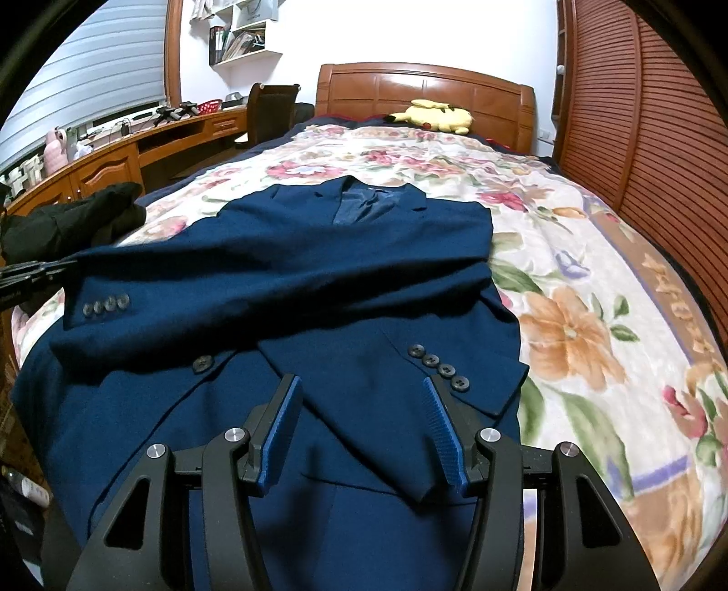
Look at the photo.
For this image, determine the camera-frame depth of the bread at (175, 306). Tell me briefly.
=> I can't find the bread in this picture.
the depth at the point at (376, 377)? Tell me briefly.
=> Its depth is about 18.3 cm.
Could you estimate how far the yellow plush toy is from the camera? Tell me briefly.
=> 127.7 cm or so.
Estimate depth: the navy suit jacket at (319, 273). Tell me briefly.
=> Its depth is about 22.1 cm.
